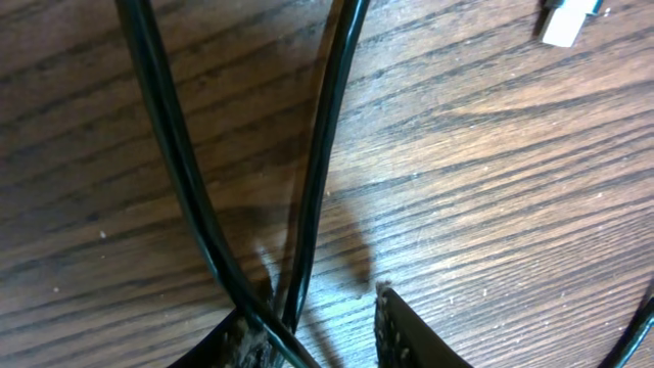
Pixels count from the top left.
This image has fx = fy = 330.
In terms of depth, which comes first from the camera: pixel 83,105 or pixel 422,197?
Answer: That's pixel 83,105.
How far is pixel 413,32 from where the picture was taken?
Answer: About 76 mm from the camera.
Estimate the true distance between pixel 335,84 and pixel 83,105.
Answer: Best guess: 53 mm.
What depth does the camera see pixel 474,149 at?
Answer: Pixel 474,149 sits about 91 mm away.
What's the straight distance from pixel 413,32 over to pixel 474,149?
Answer: My estimate is 36 mm.
Depth to pixel 335,84, please.
Answer: That's 75 mm.
How far off is pixel 585,63 from pixel 318,240?
Answer: roughly 86 mm
